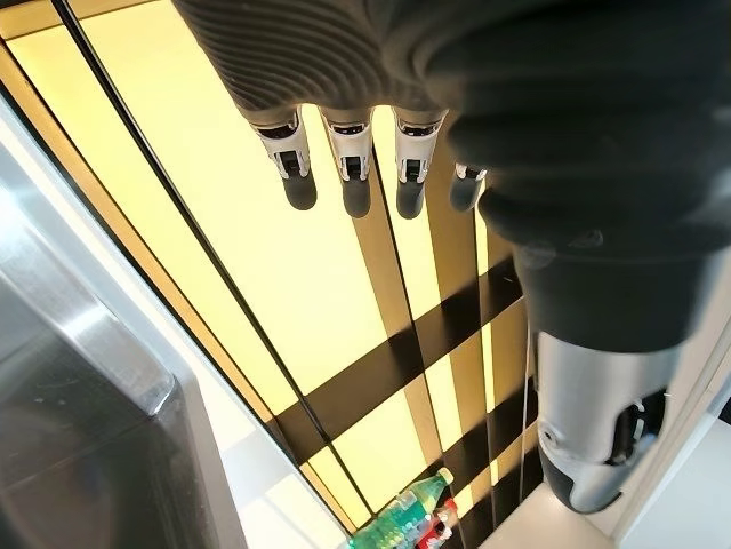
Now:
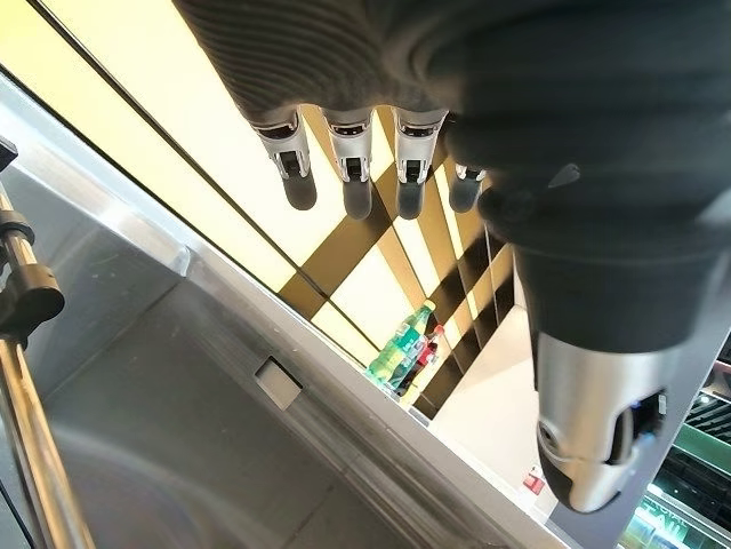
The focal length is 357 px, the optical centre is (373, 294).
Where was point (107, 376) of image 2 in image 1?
[1, 532]
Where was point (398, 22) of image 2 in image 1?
on the gripper
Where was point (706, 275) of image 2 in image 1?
on the gripper
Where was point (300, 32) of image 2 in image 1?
on the gripper
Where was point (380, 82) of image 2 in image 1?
on the gripper
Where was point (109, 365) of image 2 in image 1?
[11, 514]
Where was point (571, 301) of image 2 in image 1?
on the gripper
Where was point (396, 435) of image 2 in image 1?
out of view
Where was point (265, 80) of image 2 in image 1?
on the gripper
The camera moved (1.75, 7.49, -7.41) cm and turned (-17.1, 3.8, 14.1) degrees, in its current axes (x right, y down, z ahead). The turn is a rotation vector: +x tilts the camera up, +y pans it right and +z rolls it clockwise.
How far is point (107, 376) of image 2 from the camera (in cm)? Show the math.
In image 1: (1, 532)
Lens distortion: too large to triangulate
Depth by eye ≈ 36.4 cm
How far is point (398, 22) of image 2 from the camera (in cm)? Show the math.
In image 1: it moves with the camera, so can't triangulate
Depth by eye ≈ 5.6 cm
